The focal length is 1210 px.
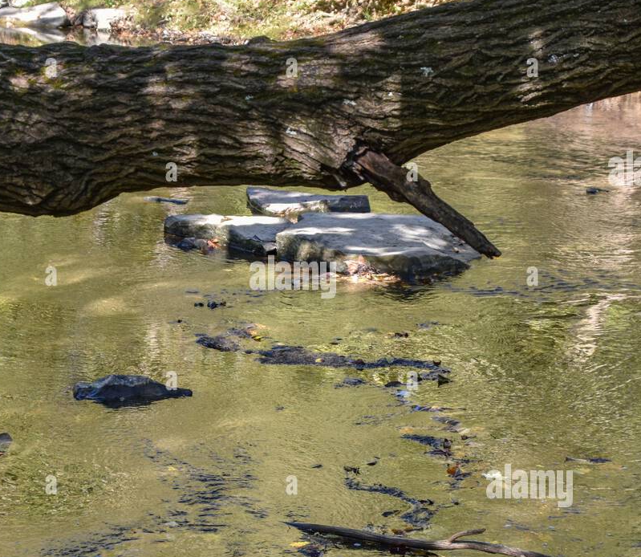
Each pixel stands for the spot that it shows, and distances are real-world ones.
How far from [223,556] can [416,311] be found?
3734 millimetres

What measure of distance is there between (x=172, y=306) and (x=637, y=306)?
10.9 ft

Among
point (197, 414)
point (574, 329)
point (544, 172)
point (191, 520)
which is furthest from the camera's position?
point (544, 172)

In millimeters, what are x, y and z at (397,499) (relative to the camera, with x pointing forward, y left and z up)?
(5641, -361, -1036)

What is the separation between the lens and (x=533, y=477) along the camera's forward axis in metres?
5.90

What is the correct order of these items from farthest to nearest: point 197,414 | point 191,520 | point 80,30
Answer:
1. point 80,30
2. point 197,414
3. point 191,520

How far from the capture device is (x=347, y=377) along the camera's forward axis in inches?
284

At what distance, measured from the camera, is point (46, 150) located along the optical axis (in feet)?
11.9

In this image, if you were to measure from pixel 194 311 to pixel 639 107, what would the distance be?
1276cm

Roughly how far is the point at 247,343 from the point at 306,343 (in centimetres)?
38

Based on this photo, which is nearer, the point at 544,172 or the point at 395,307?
the point at 395,307

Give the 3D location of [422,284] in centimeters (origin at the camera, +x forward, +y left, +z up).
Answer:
(920, -77, -5)

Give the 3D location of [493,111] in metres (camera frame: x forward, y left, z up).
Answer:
(3.56, -0.51, 0.49)

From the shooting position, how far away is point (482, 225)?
11.1m

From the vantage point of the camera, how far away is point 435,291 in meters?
9.03

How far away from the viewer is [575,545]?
206 inches

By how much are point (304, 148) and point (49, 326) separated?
4.93 meters

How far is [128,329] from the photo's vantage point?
8114 mm

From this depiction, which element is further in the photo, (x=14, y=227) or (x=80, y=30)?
(x=80, y=30)

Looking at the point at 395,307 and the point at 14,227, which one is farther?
the point at 14,227

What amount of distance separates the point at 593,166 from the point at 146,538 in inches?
398

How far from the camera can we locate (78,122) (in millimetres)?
3615

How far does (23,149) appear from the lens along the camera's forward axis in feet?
11.8
